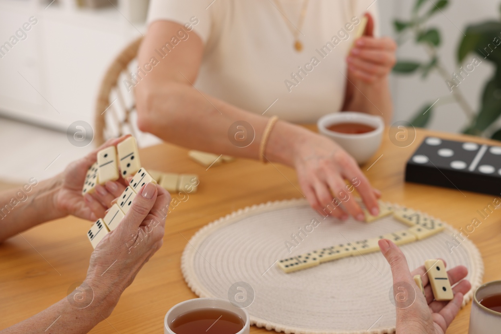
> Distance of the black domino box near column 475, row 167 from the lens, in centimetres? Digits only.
140.6
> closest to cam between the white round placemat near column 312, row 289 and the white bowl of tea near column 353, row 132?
white round placemat
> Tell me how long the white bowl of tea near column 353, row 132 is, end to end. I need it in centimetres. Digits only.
10.5
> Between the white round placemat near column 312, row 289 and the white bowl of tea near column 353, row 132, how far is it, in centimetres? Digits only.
41.9
